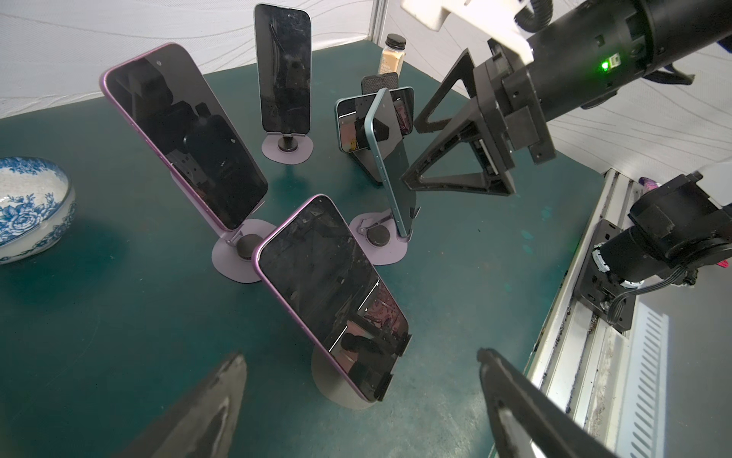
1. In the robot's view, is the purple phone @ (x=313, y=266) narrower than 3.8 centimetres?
no
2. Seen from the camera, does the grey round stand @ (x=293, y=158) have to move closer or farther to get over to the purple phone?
closer
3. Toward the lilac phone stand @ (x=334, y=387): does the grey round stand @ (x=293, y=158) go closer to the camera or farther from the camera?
closer
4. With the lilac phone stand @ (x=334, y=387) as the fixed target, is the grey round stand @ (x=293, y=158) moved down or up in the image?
down
